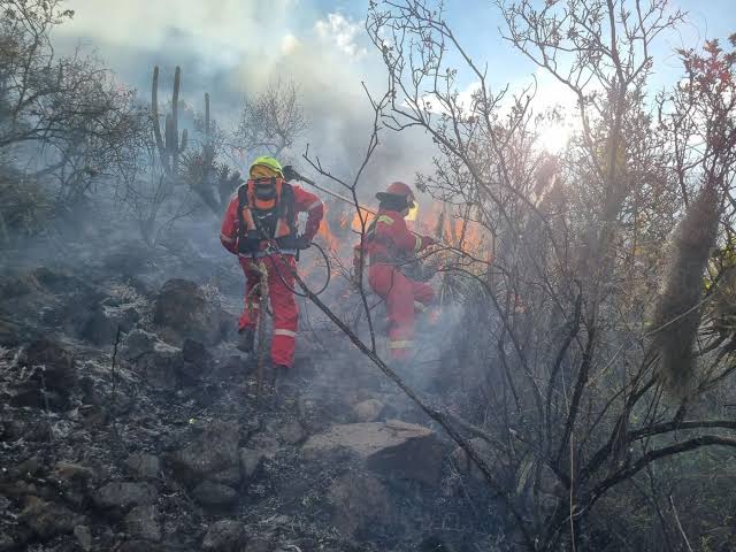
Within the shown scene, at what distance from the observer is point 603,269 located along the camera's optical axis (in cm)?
190

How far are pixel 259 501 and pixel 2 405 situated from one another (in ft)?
5.04

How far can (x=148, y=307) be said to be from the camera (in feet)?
16.7

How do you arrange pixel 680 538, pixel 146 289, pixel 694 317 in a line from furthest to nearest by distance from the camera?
pixel 146 289 → pixel 680 538 → pixel 694 317

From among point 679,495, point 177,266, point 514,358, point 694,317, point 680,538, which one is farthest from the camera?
point 177,266

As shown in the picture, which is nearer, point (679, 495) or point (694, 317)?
point (694, 317)

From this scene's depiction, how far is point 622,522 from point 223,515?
2.31 metres

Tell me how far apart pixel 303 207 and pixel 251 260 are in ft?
2.44

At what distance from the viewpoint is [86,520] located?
215cm

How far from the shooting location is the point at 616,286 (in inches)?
81.2

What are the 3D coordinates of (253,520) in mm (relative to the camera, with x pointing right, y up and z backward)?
(-639, -1364, -2547)

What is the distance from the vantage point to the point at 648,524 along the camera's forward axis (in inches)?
101

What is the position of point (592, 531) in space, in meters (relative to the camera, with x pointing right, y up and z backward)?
(1.35, -1.54, -2.74)

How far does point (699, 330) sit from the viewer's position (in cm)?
173

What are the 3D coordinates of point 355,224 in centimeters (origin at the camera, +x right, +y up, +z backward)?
(-26, 108, -967)

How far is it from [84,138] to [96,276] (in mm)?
2629

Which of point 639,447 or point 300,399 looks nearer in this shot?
point 639,447

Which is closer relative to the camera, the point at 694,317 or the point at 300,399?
the point at 694,317

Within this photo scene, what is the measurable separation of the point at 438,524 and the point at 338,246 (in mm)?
8219

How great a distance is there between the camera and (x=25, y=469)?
2.18 meters

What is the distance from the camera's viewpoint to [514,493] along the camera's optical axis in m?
2.72

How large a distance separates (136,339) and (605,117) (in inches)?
155

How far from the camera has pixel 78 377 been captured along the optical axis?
312 cm
